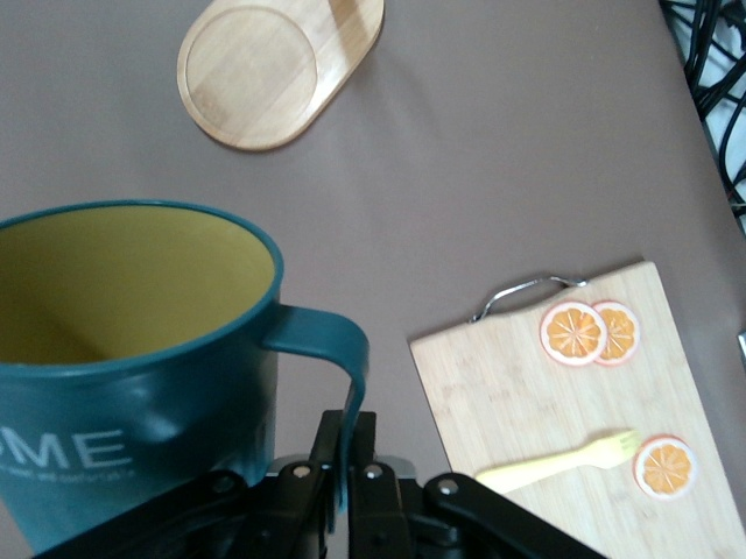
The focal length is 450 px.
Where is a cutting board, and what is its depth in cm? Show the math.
Pixel: (262, 64)
Opposite edges: (177, 75), (350, 75)
Apparent size = 350 - 177 = 173 px
True size ≈ 15.8 cm
Depth = focal length × true size / apparent size = 450 × 15.8 / 173 = 41.1 cm
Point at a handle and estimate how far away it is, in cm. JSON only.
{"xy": [307, 332], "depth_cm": 11.4}
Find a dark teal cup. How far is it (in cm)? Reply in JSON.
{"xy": [146, 325], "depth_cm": 15.7}
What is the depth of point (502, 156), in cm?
42.4
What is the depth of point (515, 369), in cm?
41.5
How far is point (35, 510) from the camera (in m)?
0.10
